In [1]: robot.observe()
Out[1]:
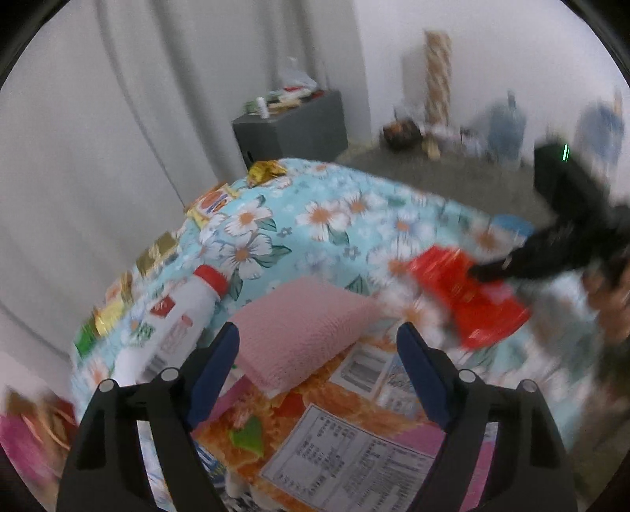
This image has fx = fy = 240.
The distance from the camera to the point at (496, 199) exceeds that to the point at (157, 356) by 78 centimetres.
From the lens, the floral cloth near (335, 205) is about 30 centimetres away.
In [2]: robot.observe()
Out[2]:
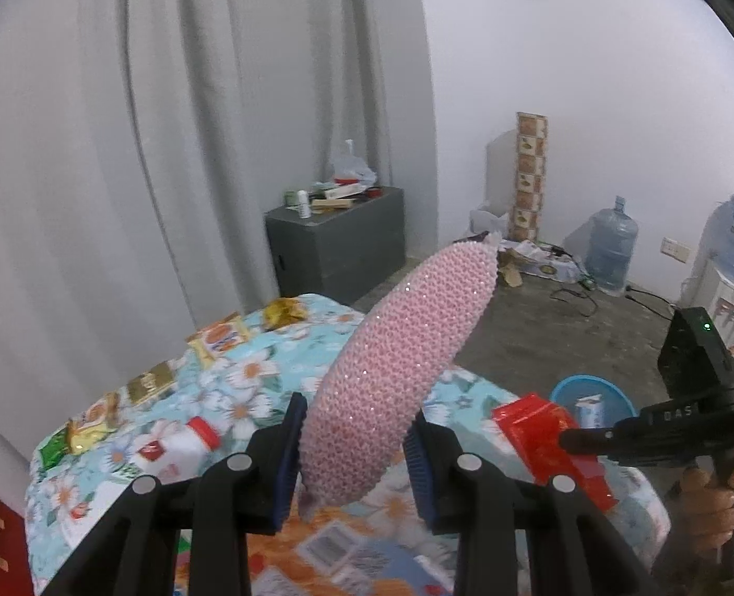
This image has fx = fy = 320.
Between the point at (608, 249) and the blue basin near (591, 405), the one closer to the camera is the blue basin near (591, 405).
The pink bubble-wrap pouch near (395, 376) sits 8 centimetres from the camera.
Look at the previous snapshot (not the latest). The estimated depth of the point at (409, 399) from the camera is 13 centimetres.
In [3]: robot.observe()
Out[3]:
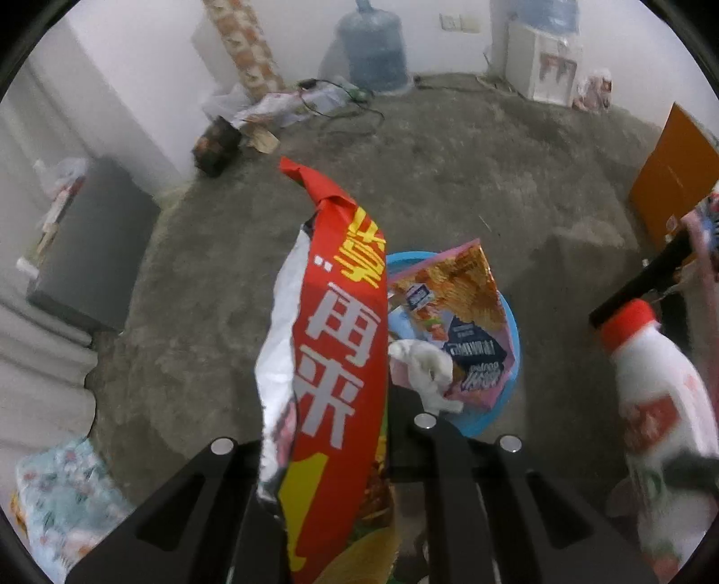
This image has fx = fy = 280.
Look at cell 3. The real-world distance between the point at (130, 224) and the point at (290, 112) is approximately 76 centimetres.
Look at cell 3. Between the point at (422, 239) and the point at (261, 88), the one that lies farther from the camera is the point at (261, 88).
